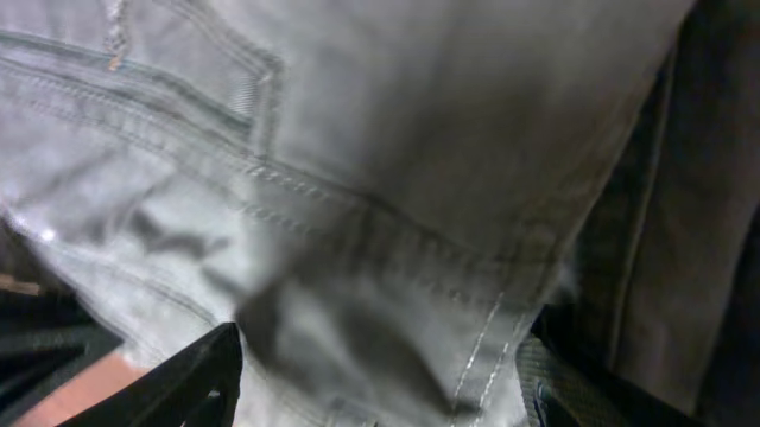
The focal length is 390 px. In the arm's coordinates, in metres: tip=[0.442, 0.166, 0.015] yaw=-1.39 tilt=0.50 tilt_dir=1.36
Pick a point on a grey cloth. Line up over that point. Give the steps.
Grey cloth: pixel (310, 170)
Spot straight below the gripper: (375, 353)
Error right in the picture ≈ -0.007 m
Error up in the picture ≈ 0.047 m
Picture right, in the arm's axes = (cos(yaw), sin(yaw)) = (cos(-1.39), sin(-1.39)) = (0.180, -0.984)
Picture up, in the arm's axes = (-sin(yaw), cos(yaw)) = (0.984, 0.180)
Move = error right * picture right + error up * picture up = -0.007 * (0.180, -0.984) + 0.047 * (0.984, 0.180) = (0.045, 0.015) m
Target = tip + move = (0.442, 0.166) + (0.045, 0.015) = (0.487, 0.181) m
Length of the move = sqrt(0.045^2 + 0.015^2) = 0.047 m
Lined up already (within 0.02 m)? 0.047 >= 0.02, so no
